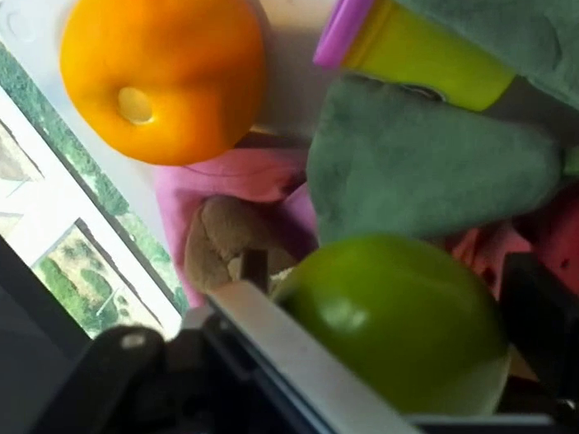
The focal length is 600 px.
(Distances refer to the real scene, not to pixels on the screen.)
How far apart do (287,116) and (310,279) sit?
0.123 meters

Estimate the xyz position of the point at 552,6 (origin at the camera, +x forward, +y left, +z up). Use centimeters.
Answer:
(15.7, -6.8, 5.5)

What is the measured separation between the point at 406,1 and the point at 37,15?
17.2 cm

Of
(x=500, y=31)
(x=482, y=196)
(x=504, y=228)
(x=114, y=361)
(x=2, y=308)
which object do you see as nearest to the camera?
(x=114, y=361)

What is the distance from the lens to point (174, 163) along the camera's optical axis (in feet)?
0.766

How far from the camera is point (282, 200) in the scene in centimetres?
26.8

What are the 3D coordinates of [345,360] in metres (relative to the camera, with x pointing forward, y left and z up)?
(0.133, -0.012, -0.031)

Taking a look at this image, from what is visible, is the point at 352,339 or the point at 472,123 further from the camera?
the point at 472,123

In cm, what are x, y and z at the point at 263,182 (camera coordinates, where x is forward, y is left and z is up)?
(26.2, 1.2, 1.5)

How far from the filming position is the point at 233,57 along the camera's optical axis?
0.217 m

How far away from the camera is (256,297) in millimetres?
126

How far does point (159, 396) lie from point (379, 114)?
4.79 inches

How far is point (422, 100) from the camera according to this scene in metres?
0.192

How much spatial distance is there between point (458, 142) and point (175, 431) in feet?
0.399

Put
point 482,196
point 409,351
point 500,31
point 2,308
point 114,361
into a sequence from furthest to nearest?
point 2,308 → point 482,196 → point 500,31 → point 409,351 → point 114,361

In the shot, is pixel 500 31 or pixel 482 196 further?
pixel 482 196

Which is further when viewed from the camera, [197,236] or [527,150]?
[197,236]

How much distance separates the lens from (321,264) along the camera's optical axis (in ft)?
0.483

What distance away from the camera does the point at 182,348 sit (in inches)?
4.60

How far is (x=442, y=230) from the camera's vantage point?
193 millimetres

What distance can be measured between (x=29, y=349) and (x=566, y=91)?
1036mm

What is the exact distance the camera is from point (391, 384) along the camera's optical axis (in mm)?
132
